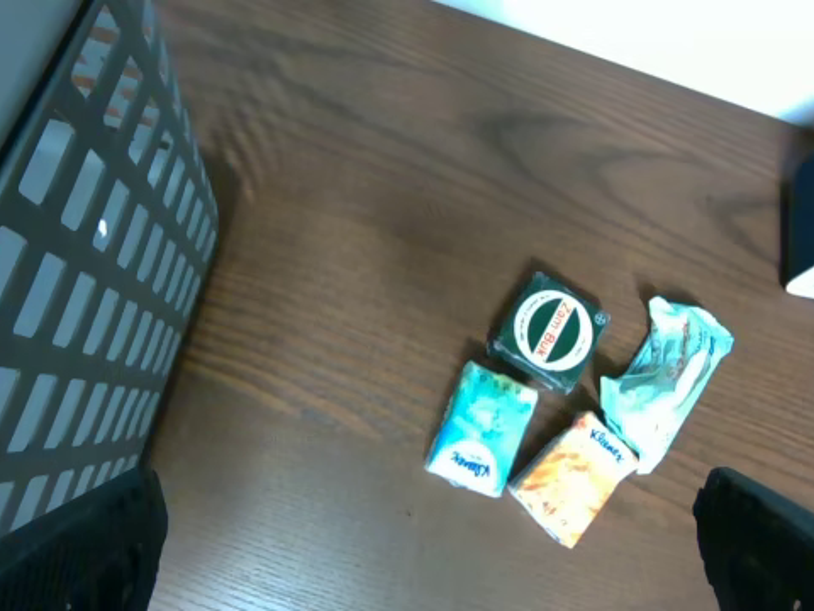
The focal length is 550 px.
[request] If someone blew on the soft green-and-white packet near <646, 399> from the side facing the middle of the photo, which way would it drift in the image, right or left?
[reply] Right
[request] Which side of the grey basket near <51, 211> would you tap to send it away from the middle of the picture, left or right?
[reply] Right
